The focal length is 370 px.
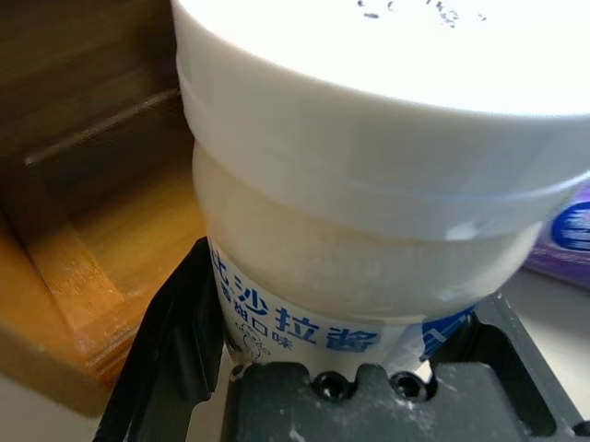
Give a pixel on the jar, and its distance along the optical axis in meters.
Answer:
[369,184], 0.046 meters

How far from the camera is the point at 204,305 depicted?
0.240ft

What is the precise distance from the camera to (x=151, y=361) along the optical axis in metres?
0.063

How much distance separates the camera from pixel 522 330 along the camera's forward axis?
0.067 metres

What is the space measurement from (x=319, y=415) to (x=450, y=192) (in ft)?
0.122

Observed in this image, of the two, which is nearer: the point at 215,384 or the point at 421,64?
the point at 421,64

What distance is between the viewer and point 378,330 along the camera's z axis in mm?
60

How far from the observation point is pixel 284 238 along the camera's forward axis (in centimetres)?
5.4

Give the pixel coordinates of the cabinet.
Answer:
(64, 305)

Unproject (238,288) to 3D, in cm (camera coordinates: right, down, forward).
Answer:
(-1.0, 1.1, 6.3)

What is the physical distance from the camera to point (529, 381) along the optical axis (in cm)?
6.2

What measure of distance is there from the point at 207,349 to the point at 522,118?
0.221 ft

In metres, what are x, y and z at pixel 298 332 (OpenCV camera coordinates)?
(0.000, 0.019, 0.062)

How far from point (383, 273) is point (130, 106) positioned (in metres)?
0.237

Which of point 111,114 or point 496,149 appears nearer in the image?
point 496,149

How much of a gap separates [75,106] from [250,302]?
0.709 ft

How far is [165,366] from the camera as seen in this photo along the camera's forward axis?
6.4cm

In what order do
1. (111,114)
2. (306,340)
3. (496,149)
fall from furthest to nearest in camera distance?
(111,114) > (306,340) > (496,149)

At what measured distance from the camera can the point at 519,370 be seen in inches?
2.53
